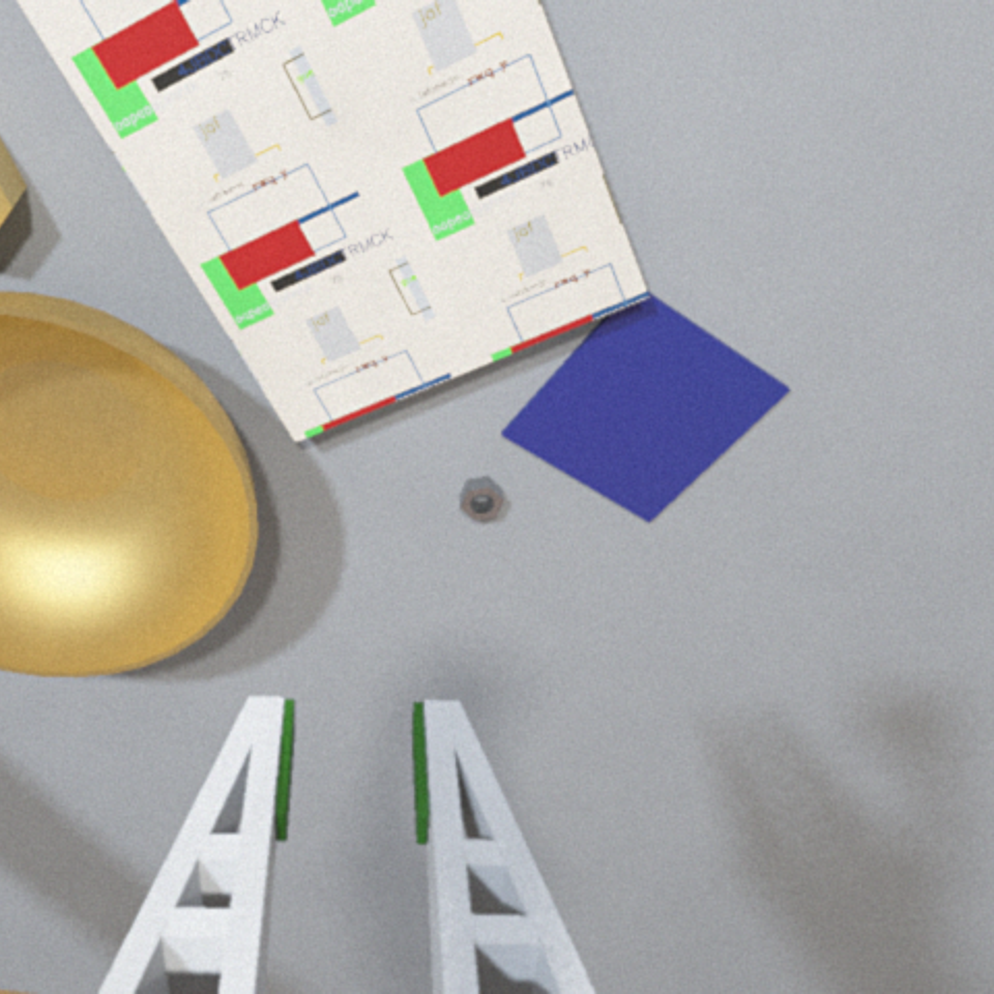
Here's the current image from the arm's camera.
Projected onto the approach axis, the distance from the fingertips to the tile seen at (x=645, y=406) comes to 28.9 centimeters.
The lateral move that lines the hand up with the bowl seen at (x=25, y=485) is 14.1 centimeters left.
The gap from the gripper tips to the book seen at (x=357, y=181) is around 27.4 centimeters.
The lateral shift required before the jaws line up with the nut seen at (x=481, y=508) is 5.2 centimeters right.
